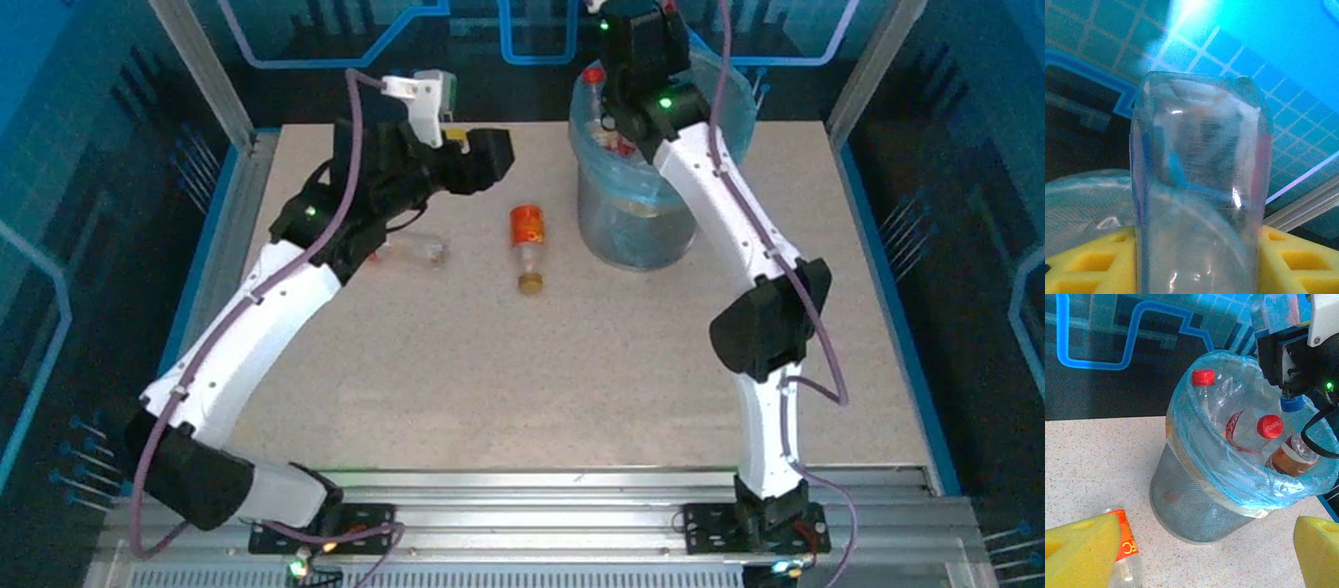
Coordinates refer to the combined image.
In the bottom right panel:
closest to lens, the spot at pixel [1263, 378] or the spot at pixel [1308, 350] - The spot at pixel [1308, 350]
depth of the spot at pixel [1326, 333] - 204 mm
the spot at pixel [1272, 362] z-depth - 254 mm
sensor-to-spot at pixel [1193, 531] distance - 435 mm
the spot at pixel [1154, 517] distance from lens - 481 mm
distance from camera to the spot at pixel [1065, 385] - 483 mm
